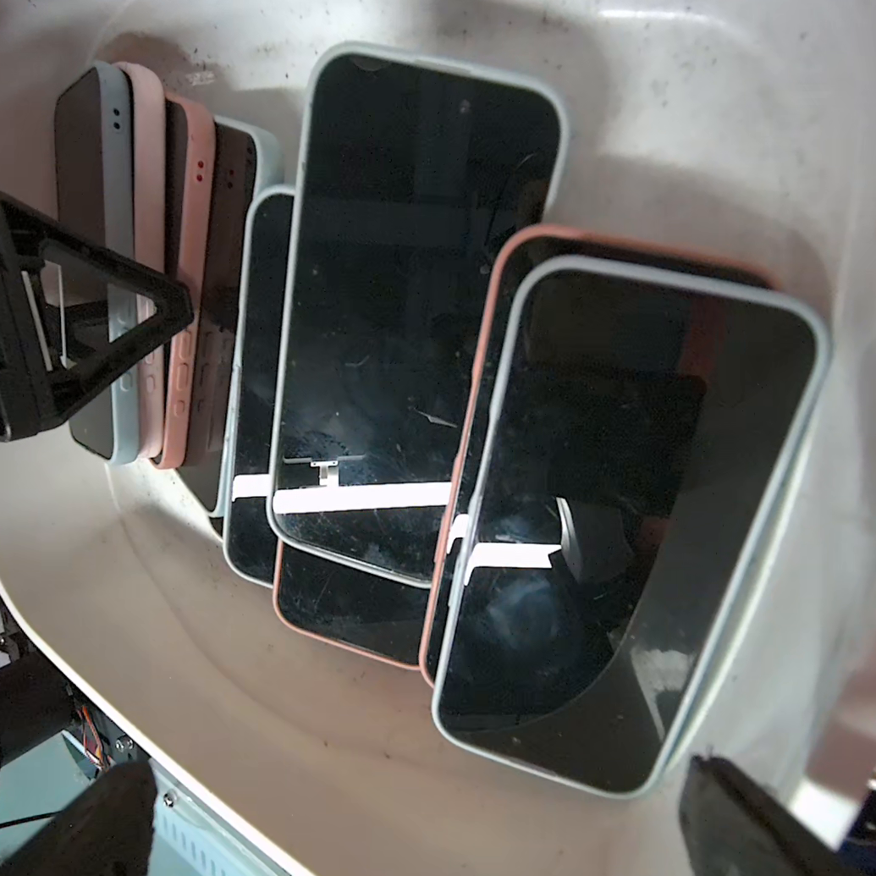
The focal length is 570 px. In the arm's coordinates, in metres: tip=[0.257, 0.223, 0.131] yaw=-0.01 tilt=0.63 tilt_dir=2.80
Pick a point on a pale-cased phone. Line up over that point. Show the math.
Pale-cased phone: pixel (626, 521)
Going straight down, the gripper lands at: (592, 586)
Offset right in the picture ~ 0.008 m
Offset up in the picture ~ 0.020 m
Picture right, in the arm's axes = (cos(yaw), sin(yaw)) = (cos(-0.01), sin(-0.01)) = (1.000, -0.010)
Picture up, in the arm's axes = (-sin(yaw), cos(yaw)) = (0.010, 1.000)
Move = offset right * picture right + offset up * picture up = 0.008 * (1.000, -0.010) + 0.020 * (0.010, 1.000) = (0.008, 0.020) m
Target = tip + move = (0.257, 0.223) + (0.008, 0.020) = (0.265, 0.243) m
Length of the move = sqrt(0.008**2 + 0.020**2) = 0.022 m
Lined up already (within 0.02 m)? 0.022 >= 0.02, so no
